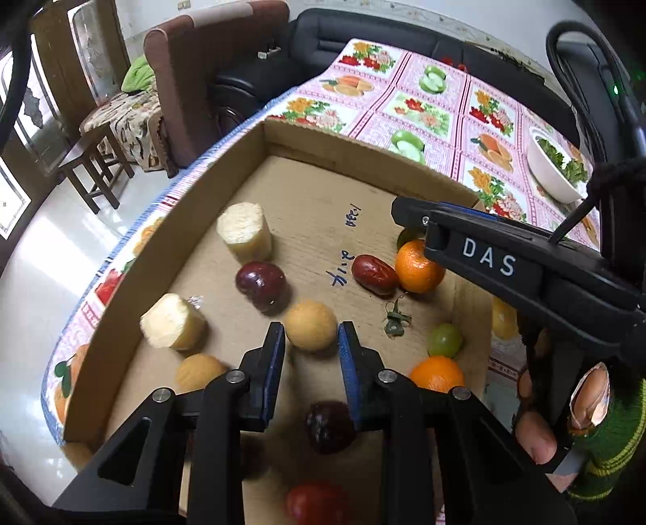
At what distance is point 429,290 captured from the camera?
147 mm

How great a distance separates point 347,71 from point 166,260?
16.07 inches

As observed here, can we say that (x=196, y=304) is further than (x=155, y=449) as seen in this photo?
Yes

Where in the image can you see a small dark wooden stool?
(94, 170)

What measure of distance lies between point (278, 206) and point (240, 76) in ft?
3.77

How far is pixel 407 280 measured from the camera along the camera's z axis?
0.476 feet

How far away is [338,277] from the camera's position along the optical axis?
16.2 cm

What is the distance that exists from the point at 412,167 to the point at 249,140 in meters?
0.14

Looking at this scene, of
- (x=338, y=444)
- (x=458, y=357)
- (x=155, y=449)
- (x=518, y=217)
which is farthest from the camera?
(x=518, y=217)

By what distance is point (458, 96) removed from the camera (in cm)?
30.3

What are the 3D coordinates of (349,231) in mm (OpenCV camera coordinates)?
(28, -25, 181)

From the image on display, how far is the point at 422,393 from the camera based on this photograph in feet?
0.23

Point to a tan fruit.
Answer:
(311,325)

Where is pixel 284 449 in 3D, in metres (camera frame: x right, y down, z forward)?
(-0.015, 0.102, 0.109)

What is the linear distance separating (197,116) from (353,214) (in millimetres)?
1254

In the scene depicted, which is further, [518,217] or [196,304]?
[518,217]

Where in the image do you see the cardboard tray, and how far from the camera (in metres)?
[343, 147], 0.189 metres

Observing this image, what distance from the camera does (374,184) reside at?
0.20 metres

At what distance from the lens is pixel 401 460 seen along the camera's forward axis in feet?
0.14

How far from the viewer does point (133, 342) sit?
12.8 cm
